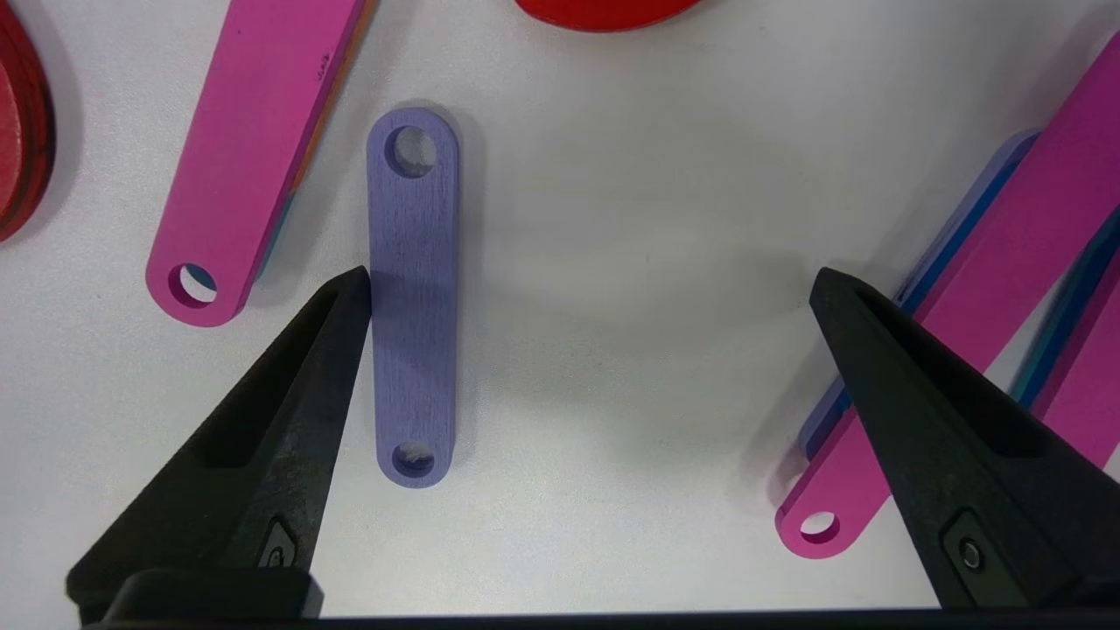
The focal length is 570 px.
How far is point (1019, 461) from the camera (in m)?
0.072
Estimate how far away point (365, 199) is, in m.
0.121
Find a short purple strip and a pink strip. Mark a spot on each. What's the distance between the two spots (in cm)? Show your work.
Short purple strip: at (414, 298), depth ≈ 12.4 cm
Pink strip: at (254, 149), depth ≈ 10.9 cm
Difference across the image ≈ 4.0 cm
Depth difference = 12.4 - 10.9 = 1.5 cm
Distance = √(difference across the image² + depth difference²) = √(4.0² + 1.5²) = 4.3 cm
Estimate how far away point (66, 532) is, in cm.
15.0
